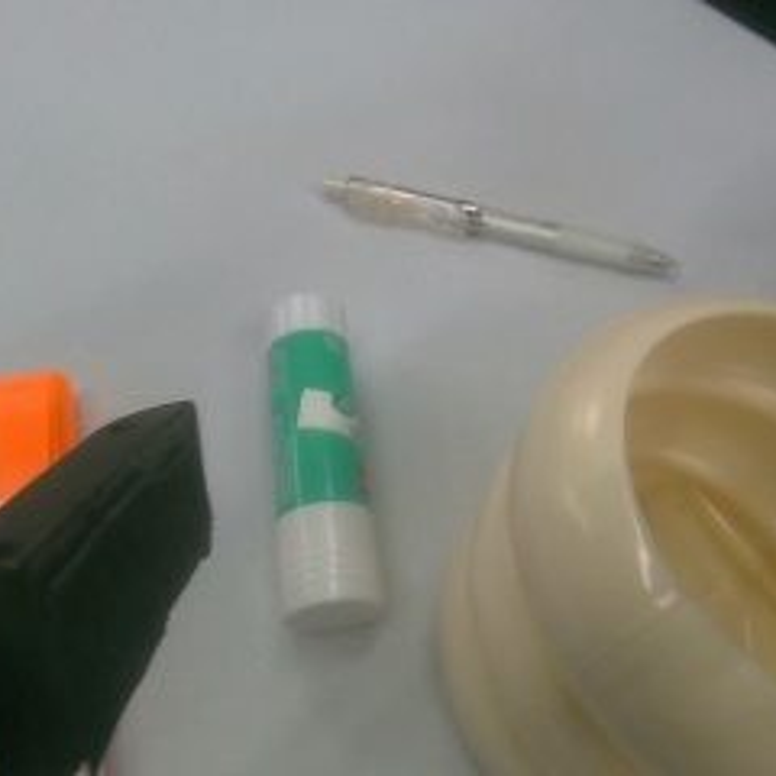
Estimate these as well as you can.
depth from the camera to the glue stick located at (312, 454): 0.19 meters
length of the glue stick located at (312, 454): 0.10 meters
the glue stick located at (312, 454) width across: 0.02 meters
